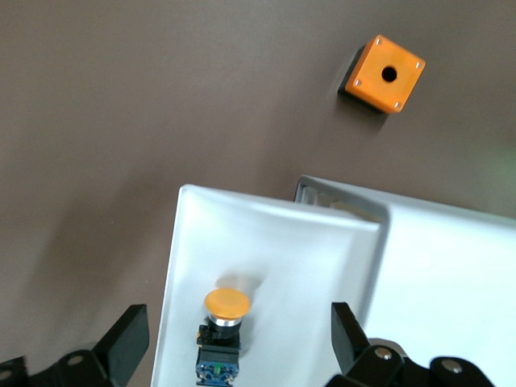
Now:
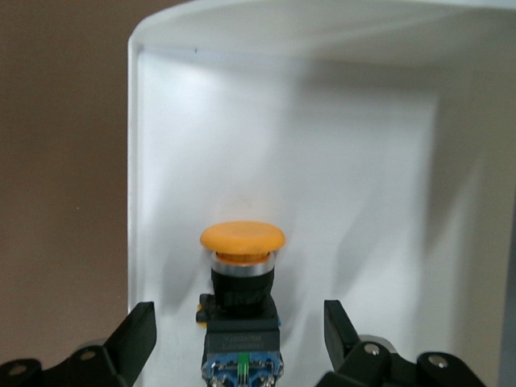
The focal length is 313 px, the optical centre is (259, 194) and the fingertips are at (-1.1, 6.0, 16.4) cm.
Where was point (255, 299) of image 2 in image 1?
[229, 337]
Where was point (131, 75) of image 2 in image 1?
[179, 201]
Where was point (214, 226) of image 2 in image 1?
[213, 291]
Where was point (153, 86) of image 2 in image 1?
[192, 209]
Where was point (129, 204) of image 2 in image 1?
[168, 272]
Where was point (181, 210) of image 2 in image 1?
[195, 274]
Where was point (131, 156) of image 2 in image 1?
[173, 245]
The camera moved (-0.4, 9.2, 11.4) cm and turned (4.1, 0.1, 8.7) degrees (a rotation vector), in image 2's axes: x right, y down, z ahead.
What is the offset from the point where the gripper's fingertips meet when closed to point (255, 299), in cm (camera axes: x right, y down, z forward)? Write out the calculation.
In image 1: (229, 337)
Lens distortion: small
Corrected for the turn = (229, 337) rotated by (-4.1, -0.1, -8.7) degrees = (252, 368)
Disparity in y = 368 − 299 = 69 px
Pixels from centre = 368 − 194 = 174 px
Depth = (focal length × move down − pixels from centre × move ahead) / disparity = (313 × 9.2 − 174 × 11.4) / 69 = (2879.6 − 1983.6) / 69 = 896 / 69 = 13.0 cm
Right of the camera = (x − centre x) × depth / focal length = (255 − 259) × 13.0 / 313 = -0.2 cm
Down from the camera = (y − centre y) × depth / focal length = (299 − 194) × 13.0 / 313 = 4.4 cm
From the fingertips = (right, down, depth) − fingertips = (-0.2, 4.4, 13.0) − (-1.1, 6.0, 16.4) = (0.9, -1.6, -3.4) cm
Between the fingers? no
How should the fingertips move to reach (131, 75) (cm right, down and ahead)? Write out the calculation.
In image 1: (179, 201)
Lens distortion: small
Corrected for the turn = (179, 201) rotated by (-4.1, -0.1, -8.7) degrees = (182, 236)
Disparity in y = 236 − 75 = 161 px
Pixels from centre = 236 − 194 = 42 px
Depth = (focal length × move down − pixels from centre × move ahead) / disparity = (313 × 9.2 − 42 × 11.4) / 161 = (2879.6 − 478.8) / 161 = 2400.8 / 161 = 14.9 cm
Right of the camera = (x − centre x) × depth / focal length = (131 − 259) × 14.9 / 313 = -6.1 cm
Down from the camera = (y − centre y) × depth / focal length = (75 − 194) × 14.9 / 313 = -5.7 cm
From the fingertips = (right, down, depth) − fingertips = (-6.1, -5.7, 14.9) − (-1.1, 6.0, 16.4) = (-5.0, -11.7, -1.5) cm
Between the fingers? no
